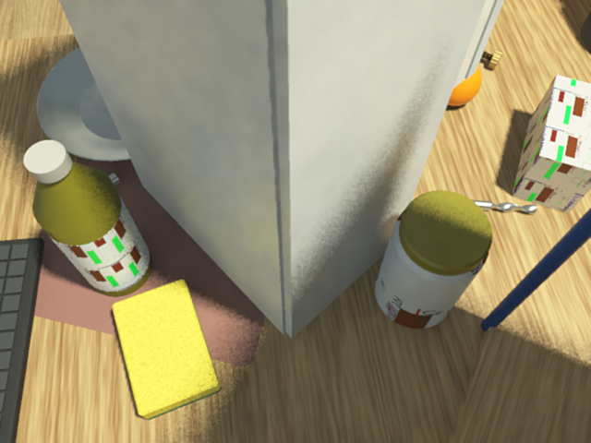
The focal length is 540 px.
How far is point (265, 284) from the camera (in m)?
0.458
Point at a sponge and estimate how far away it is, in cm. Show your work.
Pixel: (164, 350)
Edge pixels: (144, 293), (181, 406)
Apparent size = √((181 − 144)² + (406 − 293)²) = 119 px
True size ≈ 11.3 cm
Distance = focal length × true size / apparent size = 540 × 11.3 / 119 = 51.3 cm
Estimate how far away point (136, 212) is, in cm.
60.0
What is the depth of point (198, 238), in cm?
56.0
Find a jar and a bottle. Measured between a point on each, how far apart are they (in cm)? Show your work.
Jar: pixel (432, 257), depth ≈ 41.6 cm
Bottle: pixel (88, 221), depth ≈ 43.0 cm
Gap in the image plane ≈ 27.4 cm
Depth gap = 43.0 − 41.6 = 1.4 cm
Total distance = √(gap in the image plane² + depth gap²) = √(27.4² + 1.4²) = 27.4 cm
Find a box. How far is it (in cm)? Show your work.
Pixel: (558, 148)
Edge pixels: (547, 206), (576, 80)
Apparent size = √((576 − 547)² + (206 − 80)²) = 129 px
True size ≈ 14.1 cm
Distance = focal length × true size / apparent size = 540 × 14.1 / 129 = 59.0 cm
